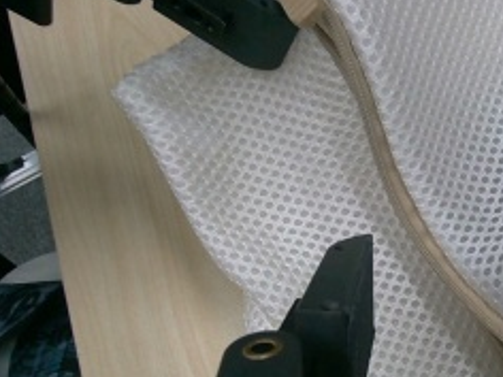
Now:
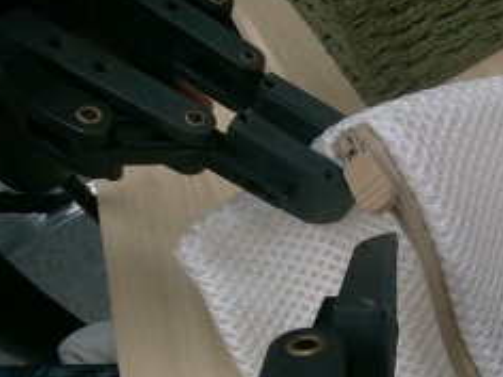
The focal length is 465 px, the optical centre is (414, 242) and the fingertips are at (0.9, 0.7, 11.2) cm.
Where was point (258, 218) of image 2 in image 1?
[198, 65]
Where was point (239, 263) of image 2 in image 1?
[180, 106]
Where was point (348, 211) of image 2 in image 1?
[286, 54]
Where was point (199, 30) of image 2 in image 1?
out of view
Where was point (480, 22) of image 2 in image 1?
out of view
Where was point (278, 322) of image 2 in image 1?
[220, 166]
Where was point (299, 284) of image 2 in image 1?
[241, 131]
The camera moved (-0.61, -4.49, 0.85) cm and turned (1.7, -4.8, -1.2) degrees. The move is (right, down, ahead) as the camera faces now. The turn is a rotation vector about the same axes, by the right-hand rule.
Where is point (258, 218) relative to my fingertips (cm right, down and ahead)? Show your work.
In image 1: (198, 65)
Lens distortion: small
With the camera's turn undone = (198, 65) rotated by (-1.7, 4.8, 1.2) degrees = (249, 82)
Parallax in y = 82 - 218 = -136 px
Pixels from centre = 82 - 242 = -160 px
Depth = (focal length * move down - pixels from centre * move ahead) / parallax = (465 * (-4.49) - (-160) * 0.85) / (-136) = (-2087.85 - (-136)) / (-136) = -1951.85 / (-136) = 14.4 cm
Right of the camera = (x - centre x) * depth / focal length = (258 - 414) * 14.4 / 465 = -4.8 cm
Down from the camera = (y - centre y) * depth / focal length = (218 - 242) * 14.4 / 465 = -0.7 cm
Offset = (right, down, depth) - fingertips = (-4.8, -0.7, 14.4) - (0.9, 0.7, 11.2) = (-5.7, -1.4, 3.2) cm
Between the fingers? no
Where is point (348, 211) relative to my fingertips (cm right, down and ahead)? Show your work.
In image 1: (286, 54)
Lens distortion: small
With the camera's turn undone = (286, 54) rotated by (-1.7, 4.8, 1.2) degrees = (332, 71)
Parallax in y = 71 - 211 = -140 px
Pixels from centre = 71 - 242 = -171 px
Depth = (focal length * move down - pixels from centre * move ahead) / parallax = (465 * (-4.49) - (-171) * 0.85) / (-140) = (-2087.85 - (-145.35)) / (-140) = -1942.5 / (-140) = 13.9 cm
Right of the camera = (x - centre x) * depth / focal length = (348 - 414) * 13.9 / 465 = -2.0 cm
Down from the camera = (y - centre y) * depth / focal length = (211 - 242) * 13.9 / 465 = -0.9 cm
Offset = (right, down, depth) - fingertips = (-2.0, -0.9, 13.9) - (0.9, 0.7, 11.2) = (-2.9, -1.6, 2.7) cm
Between the fingers? no
